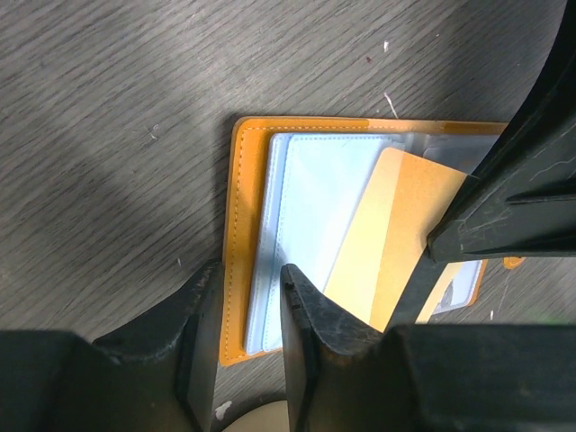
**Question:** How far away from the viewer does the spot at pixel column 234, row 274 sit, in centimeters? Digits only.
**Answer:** 14.9

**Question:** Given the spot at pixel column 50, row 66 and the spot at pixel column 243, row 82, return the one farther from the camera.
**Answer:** spot at pixel column 243, row 82

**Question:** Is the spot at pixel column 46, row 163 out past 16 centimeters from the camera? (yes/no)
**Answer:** no

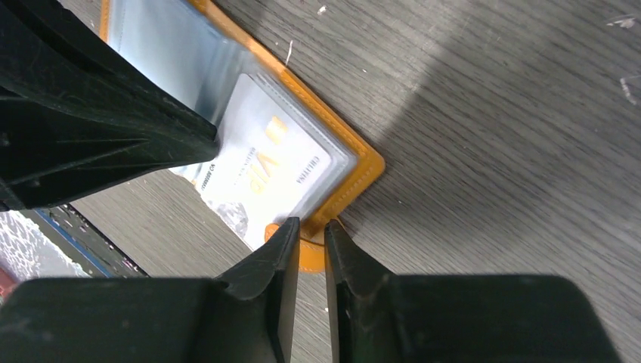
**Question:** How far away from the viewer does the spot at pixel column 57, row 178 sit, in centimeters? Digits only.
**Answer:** 13.0

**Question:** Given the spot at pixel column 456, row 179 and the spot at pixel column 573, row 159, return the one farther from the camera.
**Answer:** spot at pixel column 456, row 179

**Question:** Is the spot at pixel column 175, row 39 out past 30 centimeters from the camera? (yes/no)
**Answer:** no

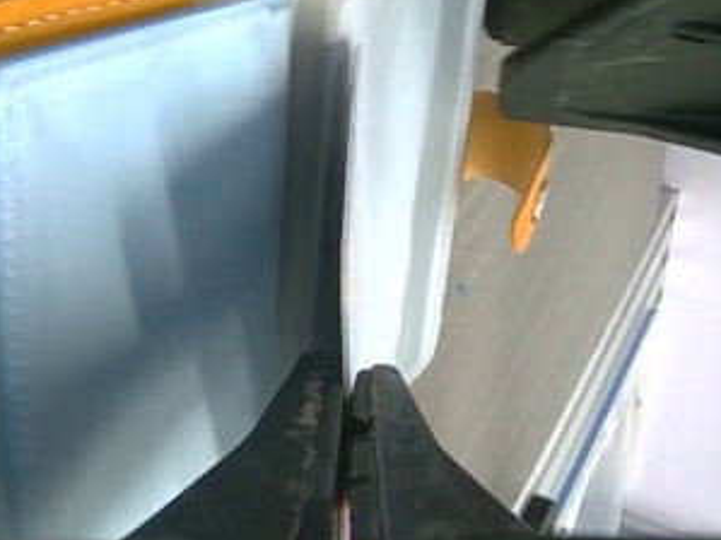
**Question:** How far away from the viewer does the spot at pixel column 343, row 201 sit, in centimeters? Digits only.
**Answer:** 15.8

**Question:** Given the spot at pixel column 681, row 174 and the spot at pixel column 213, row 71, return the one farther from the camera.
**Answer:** spot at pixel column 681, row 174

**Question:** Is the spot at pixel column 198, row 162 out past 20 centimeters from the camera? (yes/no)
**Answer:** no

